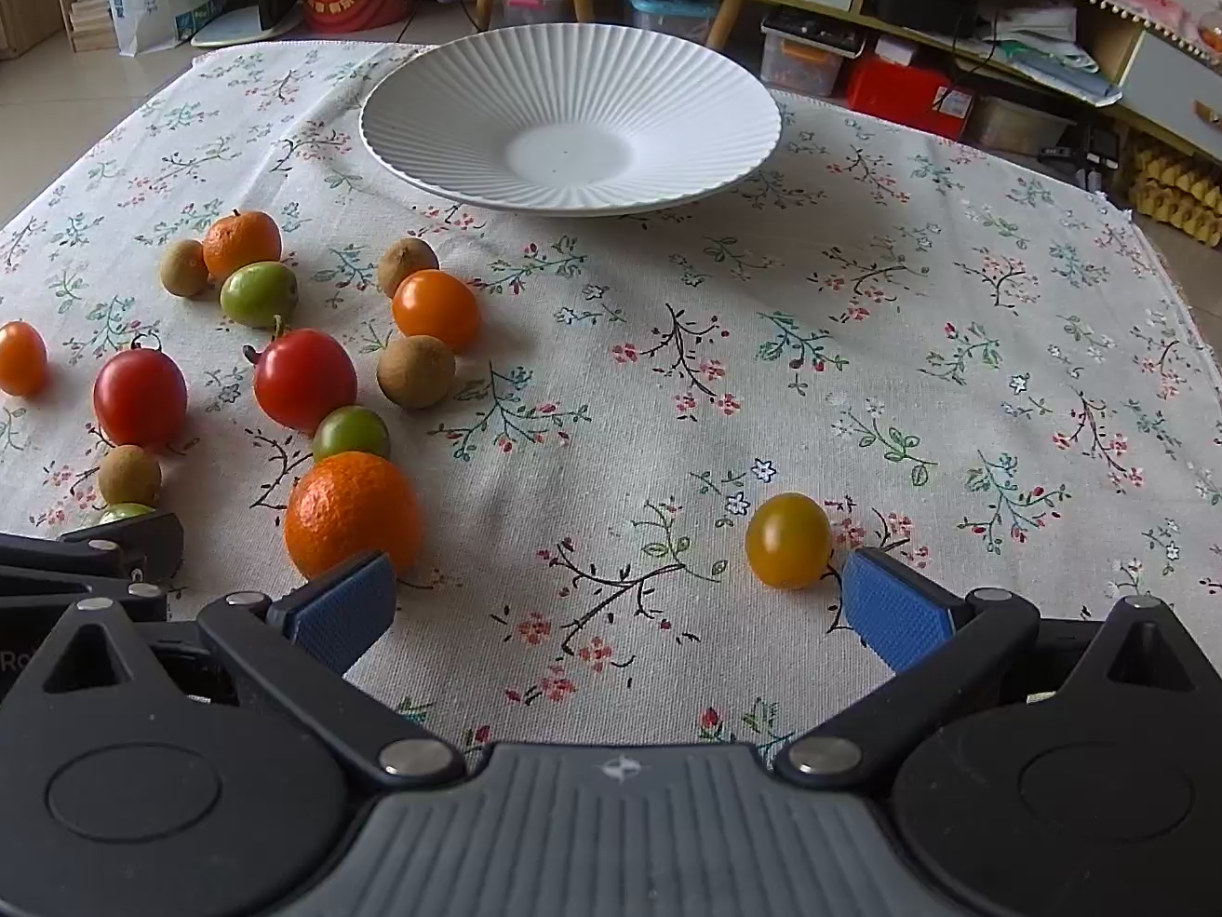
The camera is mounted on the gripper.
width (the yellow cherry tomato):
0.028 metres.
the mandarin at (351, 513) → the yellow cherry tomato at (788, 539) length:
0.130 metres.
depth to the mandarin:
0.178 metres.
